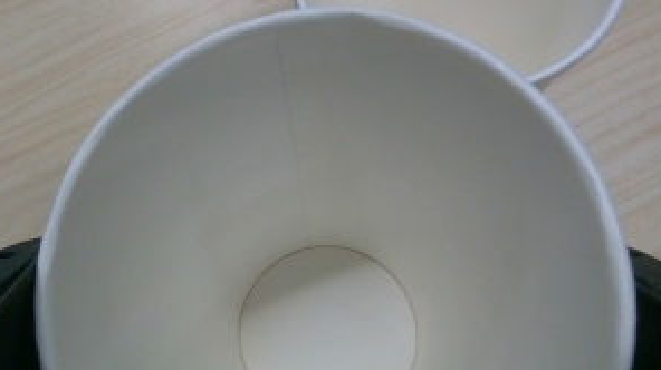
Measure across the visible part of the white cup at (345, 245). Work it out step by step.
Actual size ≈ 7.9 cm
Edges: (43, 245), (624, 245)
Size in the image = 624 - 43 = 581 px
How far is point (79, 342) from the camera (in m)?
0.07
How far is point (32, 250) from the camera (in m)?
0.07
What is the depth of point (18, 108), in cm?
22.0
